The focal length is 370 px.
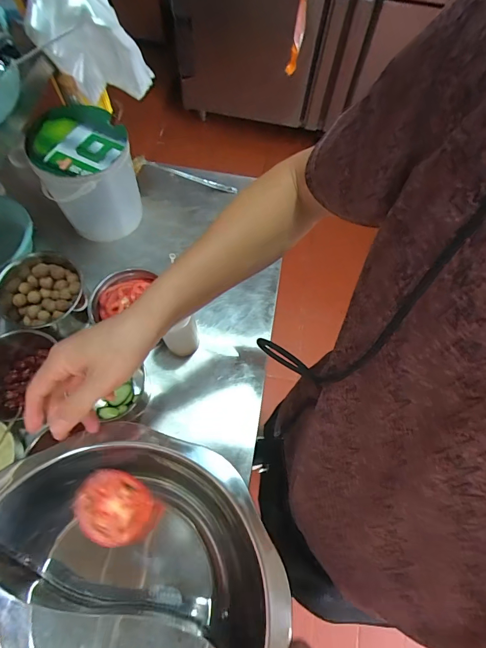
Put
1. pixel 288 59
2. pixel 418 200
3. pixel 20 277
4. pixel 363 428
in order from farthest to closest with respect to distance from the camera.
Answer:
pixel 288 59 > pixel 20 277 > pixel 363 428 > pixel 418 200

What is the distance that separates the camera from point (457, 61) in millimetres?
195

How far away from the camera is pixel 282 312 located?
0.798 meters

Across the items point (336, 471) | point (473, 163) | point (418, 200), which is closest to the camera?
point (473, 163)

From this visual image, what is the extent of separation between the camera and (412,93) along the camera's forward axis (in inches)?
8.66

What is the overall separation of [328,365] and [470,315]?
0.526 ft

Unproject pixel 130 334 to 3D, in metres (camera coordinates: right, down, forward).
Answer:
(-0.113, 0.011, 0.373)

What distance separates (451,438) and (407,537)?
0.348ft

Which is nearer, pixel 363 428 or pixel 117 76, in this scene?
pixel 363 428

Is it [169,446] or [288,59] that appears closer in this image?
[169,446]

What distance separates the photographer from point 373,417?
1.001 feet

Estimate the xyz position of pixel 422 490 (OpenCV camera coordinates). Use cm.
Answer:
(12.1, 11.2, 25.1)

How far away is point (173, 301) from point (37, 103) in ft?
2.062

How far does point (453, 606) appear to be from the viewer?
0.277 m

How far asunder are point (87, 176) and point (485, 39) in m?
0.623

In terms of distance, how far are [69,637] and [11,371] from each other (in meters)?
0.454

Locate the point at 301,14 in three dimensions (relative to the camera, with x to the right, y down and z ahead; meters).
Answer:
(0.214, -1.136, 1.367)

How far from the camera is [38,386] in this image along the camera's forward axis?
369mm

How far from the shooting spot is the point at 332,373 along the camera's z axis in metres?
0.347

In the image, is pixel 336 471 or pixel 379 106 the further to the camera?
pixel 336 471

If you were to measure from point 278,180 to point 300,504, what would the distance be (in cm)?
35.4

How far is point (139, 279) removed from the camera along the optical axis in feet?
2.488

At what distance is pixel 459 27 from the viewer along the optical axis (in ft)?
0.626
